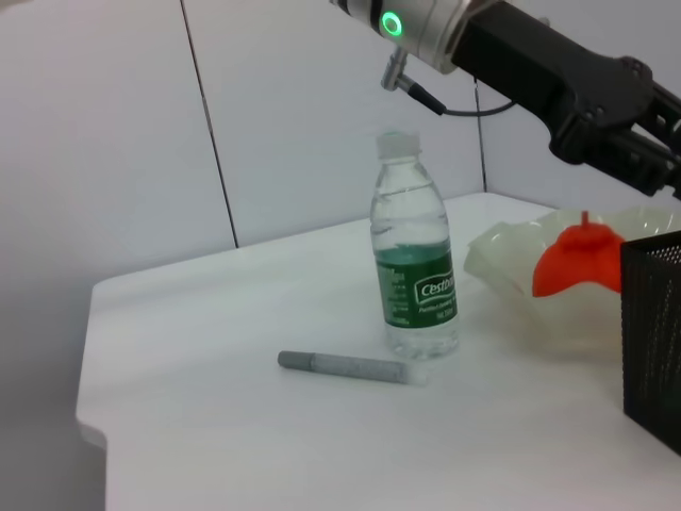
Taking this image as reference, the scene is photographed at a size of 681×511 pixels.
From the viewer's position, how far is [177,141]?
34.18 inches

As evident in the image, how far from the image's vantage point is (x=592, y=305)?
45.5 cm

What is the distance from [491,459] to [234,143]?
0.633 meters

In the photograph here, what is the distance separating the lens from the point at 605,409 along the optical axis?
404mm

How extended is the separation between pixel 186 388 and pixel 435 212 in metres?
0.242

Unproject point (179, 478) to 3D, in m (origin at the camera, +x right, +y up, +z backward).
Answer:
(-0.104, -0.137, -0.402)

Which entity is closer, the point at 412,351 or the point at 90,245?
the point at 412,351

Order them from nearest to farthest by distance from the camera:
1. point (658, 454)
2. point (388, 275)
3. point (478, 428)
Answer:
point (658, 454) → point (478, 428) → point (388, 275)

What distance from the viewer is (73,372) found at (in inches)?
35.27

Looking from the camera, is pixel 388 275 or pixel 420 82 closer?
pixel 388 275

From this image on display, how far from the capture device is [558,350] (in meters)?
0.485

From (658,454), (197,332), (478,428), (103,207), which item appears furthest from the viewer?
(103,207)

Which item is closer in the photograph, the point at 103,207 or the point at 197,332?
the point at 197,332

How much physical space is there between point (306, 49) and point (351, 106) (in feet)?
0.329

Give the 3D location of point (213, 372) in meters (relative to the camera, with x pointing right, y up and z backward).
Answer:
(-0.113, -0.097, -0.541)

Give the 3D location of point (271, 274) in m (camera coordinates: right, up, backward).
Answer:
(-0.091, -0.021, -0.773)

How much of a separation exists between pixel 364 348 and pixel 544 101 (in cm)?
25.5

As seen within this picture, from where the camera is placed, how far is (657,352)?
34.9cm

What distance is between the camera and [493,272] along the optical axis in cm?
55.0

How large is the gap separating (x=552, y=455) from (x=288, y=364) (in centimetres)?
22.4

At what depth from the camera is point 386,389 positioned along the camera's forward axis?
1.538 ft

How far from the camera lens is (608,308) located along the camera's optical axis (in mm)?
454

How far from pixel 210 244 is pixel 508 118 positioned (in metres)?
0.458
